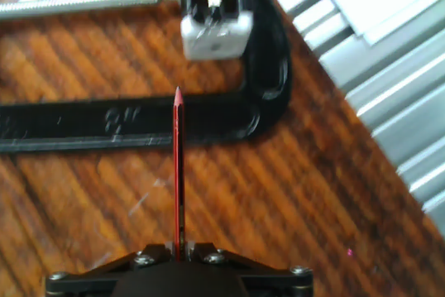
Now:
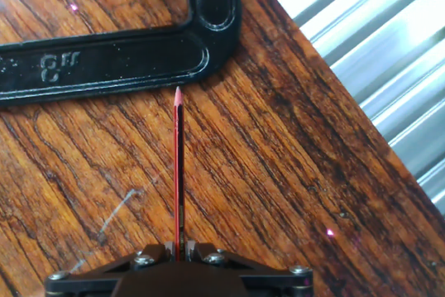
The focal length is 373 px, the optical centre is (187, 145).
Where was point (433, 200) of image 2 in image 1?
out of view
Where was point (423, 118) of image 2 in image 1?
out of view
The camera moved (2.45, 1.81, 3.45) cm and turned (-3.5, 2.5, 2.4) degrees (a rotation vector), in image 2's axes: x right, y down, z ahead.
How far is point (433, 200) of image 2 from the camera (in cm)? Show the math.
Match in image 1: out of view, so can't triangulate
Estimated depth ≈ 30.2 cm
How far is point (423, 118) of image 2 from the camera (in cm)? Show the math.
Match in image 1: out of view, so can't triangulate
Estimated depth ≈ 30.3 cm
